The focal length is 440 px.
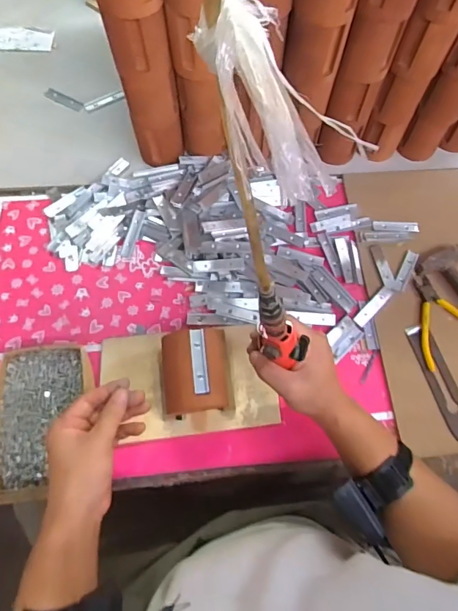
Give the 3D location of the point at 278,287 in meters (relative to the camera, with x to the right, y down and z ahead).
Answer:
(0.077, -0.031, 0.674)

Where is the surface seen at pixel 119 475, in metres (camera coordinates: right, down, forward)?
(-0.135, 0.210, 0.603)

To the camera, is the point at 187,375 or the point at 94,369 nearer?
the point at 187,375

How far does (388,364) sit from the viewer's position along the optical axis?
643 mm

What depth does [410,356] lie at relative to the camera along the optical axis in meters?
0.64

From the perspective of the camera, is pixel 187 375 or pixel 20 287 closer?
pixel 187 375

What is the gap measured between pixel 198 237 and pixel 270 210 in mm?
140

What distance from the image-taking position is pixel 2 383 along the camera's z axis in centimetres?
60.4

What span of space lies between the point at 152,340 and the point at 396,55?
53.1cm

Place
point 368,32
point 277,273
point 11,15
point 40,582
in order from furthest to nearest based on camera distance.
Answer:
point 11,15 > point 277,273 > point 368,32 > point 40,582

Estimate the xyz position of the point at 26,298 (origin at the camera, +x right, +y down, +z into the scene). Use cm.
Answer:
(-30.2, -1.6, 69.3)

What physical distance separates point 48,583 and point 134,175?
555 mm

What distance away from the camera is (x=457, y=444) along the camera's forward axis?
58.5cm

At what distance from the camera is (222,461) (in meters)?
0.61

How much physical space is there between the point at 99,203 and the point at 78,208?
36 mm

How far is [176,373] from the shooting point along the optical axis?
578mm

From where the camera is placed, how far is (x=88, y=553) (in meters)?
0.48

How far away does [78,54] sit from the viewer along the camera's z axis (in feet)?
2.72

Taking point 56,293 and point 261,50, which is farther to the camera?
point 56,293

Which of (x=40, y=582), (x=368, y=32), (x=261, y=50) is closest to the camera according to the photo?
(x=261, y=50)

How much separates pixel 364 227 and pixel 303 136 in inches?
23.43

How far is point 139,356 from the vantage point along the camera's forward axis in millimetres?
654

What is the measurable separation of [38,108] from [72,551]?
0.70 metres
